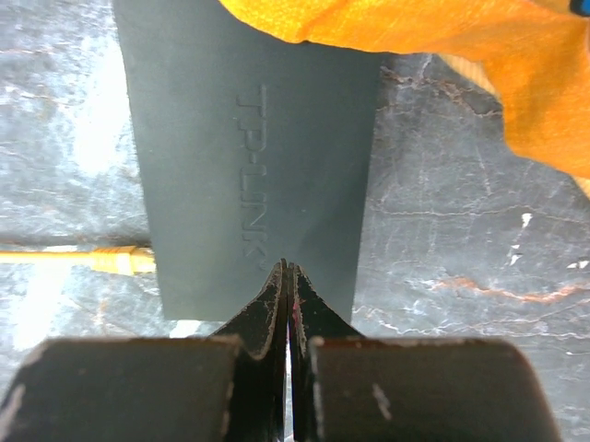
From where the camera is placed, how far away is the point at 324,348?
3.4cm

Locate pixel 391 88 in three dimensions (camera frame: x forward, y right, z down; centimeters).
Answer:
(16.4, 4.5, -6.1)

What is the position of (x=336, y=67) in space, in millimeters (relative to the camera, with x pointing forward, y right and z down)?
(131, 16, -56)

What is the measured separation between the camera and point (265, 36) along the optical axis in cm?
13.0

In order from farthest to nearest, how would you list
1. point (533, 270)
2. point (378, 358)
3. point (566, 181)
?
point (533, 270) → point (566, 181) → point (378, 358)

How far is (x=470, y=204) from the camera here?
0.618ft

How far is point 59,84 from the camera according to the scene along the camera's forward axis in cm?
16.4

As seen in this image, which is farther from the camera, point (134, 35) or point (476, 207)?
point (476, 207)

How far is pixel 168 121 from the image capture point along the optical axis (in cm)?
14.6

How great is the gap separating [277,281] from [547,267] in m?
0.172

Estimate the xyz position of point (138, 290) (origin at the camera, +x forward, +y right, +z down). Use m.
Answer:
(0.213, -0.092, 0.041)

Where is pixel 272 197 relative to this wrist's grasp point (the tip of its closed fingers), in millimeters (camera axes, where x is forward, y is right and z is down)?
(10, -7, -32)

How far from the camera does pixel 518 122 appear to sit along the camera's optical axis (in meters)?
0.141

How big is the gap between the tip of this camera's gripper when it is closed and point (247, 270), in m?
0.034

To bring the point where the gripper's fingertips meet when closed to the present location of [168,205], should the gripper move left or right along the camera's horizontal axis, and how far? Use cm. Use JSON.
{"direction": "left", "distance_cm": 5.4}

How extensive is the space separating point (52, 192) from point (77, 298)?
68 mm

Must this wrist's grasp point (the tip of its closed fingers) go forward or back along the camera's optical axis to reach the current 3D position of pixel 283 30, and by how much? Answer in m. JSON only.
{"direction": "back", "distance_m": 0.027}

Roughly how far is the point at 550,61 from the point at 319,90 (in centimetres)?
7.6

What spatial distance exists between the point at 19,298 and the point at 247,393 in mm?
236

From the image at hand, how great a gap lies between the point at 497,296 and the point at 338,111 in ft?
0.513

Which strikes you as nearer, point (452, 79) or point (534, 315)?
point (452, 79)

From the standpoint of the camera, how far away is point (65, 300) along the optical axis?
8.53 inches

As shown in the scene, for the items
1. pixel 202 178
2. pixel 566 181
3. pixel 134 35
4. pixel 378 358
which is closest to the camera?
pixel 378 358

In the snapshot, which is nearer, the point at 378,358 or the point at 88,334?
the point at 378,358

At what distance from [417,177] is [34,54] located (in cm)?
18.6

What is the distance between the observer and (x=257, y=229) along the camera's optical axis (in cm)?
16.6

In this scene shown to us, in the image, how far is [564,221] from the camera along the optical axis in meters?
0.192
